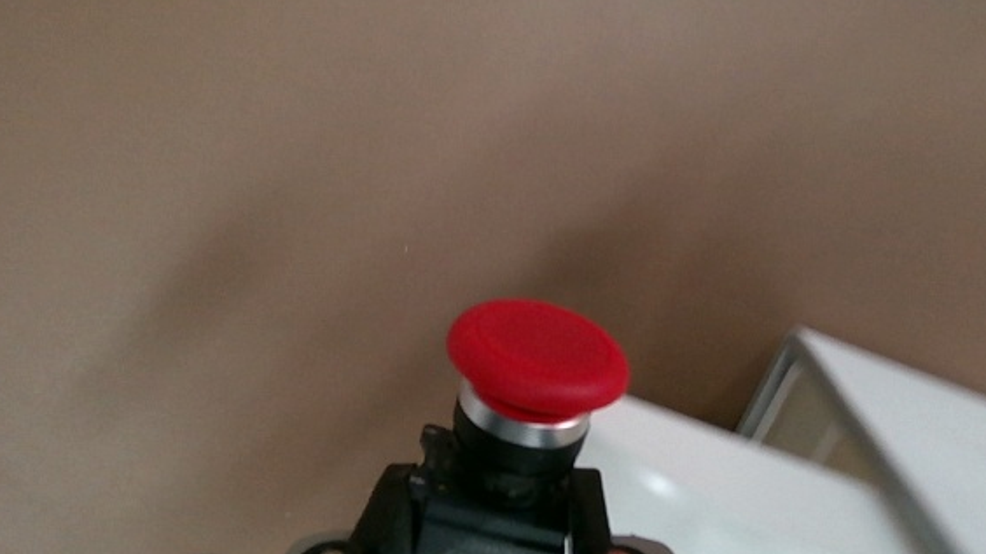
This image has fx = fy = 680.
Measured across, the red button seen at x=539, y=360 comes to 3.7 centimeters.
